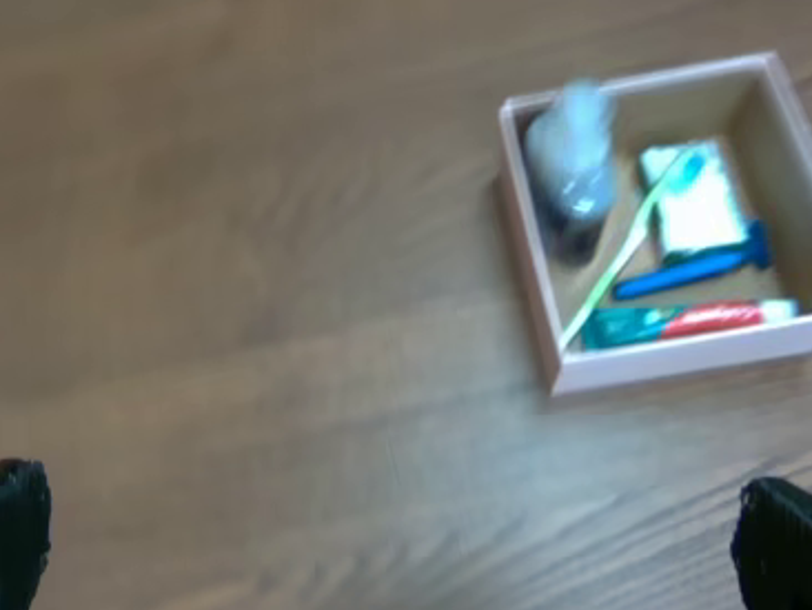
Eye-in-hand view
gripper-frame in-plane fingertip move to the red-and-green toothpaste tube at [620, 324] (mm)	right 155 and down 189
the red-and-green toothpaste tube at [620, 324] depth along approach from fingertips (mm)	346
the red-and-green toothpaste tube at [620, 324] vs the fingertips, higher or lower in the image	higher
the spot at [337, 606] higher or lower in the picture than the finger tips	lower
